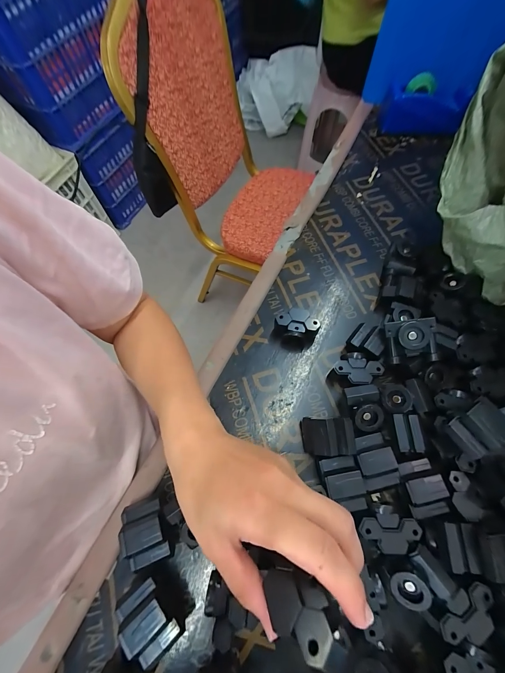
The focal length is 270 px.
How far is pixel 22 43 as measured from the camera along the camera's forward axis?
0.83 meters

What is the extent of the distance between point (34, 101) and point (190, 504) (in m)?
1.47

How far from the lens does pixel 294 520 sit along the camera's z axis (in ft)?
0.46

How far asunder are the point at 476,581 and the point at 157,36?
1002mm

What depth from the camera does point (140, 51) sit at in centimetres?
54.1

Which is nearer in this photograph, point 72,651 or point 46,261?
point 46,261

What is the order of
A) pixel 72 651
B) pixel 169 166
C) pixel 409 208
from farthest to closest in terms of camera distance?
1. pixel 169 166
2. pixel 409 208
3. pixel 72 651

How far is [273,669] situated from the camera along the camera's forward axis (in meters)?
0.25

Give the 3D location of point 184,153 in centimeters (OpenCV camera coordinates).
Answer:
(-18.1, -48.9, 71.9)

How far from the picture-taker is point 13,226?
164 millimetres

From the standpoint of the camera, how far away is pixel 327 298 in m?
0.41

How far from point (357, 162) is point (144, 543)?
2.245 ft

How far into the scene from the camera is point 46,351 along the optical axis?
185mm

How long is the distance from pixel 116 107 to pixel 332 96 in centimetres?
96.1

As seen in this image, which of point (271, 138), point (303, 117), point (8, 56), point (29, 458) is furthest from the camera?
point (271, 138)

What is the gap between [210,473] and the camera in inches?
6.65

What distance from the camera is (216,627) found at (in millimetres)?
235

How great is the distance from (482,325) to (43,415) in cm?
46.7

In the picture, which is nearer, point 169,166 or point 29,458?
point 29,458

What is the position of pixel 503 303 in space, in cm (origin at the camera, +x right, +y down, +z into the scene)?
(33.5, -4.5, 36.0)

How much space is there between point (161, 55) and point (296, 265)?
0.60 m

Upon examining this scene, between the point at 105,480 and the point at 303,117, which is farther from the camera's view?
the point at 303,117

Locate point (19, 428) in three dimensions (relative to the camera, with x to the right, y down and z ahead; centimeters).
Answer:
(-14.7, 5.8, 17.0)
